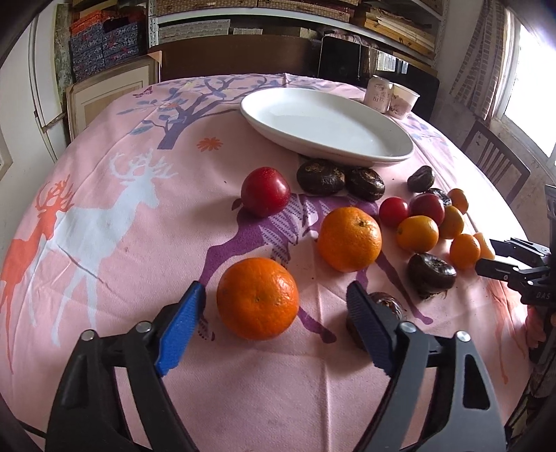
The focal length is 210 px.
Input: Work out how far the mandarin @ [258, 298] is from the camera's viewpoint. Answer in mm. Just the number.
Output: 98
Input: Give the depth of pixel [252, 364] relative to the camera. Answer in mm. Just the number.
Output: 106
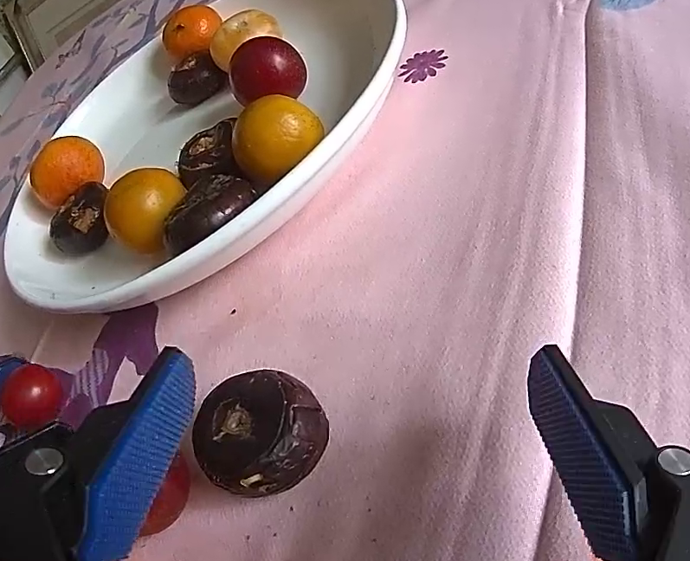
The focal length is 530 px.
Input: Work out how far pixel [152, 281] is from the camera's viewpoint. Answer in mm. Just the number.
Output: 179
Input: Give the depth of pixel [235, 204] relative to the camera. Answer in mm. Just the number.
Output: 192
